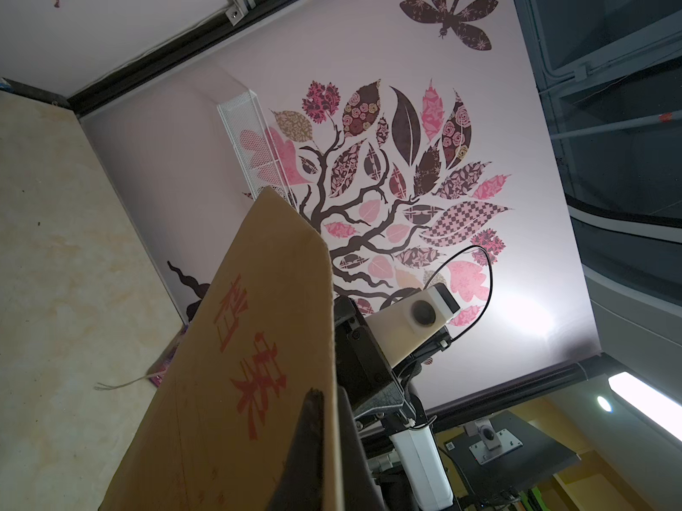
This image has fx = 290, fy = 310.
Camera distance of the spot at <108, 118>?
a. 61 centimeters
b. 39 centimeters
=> a.
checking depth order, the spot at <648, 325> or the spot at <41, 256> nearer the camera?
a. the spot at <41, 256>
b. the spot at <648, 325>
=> a.
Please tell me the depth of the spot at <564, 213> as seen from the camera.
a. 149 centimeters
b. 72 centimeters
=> b.
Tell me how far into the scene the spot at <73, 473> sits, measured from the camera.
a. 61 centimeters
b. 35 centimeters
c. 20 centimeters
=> b.
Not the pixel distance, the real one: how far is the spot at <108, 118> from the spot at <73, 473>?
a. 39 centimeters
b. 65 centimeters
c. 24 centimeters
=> b.
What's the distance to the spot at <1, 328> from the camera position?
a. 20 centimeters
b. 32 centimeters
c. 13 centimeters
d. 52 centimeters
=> b.
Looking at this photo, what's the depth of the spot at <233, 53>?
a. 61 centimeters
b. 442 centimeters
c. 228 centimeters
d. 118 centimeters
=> a.
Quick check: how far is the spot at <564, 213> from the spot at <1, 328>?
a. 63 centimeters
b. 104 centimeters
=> b.
